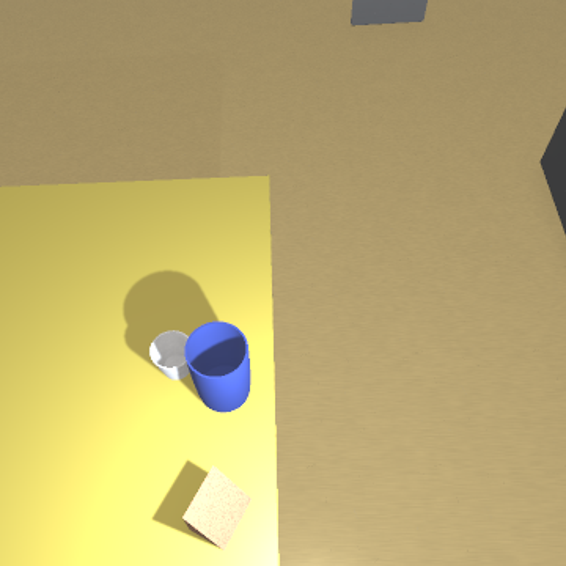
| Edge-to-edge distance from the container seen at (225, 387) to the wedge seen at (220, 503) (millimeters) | 122 |
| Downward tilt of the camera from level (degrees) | 57 |
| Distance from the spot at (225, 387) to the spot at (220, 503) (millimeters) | 194 |
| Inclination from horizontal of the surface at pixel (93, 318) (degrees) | 0 |
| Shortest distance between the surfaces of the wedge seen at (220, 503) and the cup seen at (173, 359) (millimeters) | 201 |
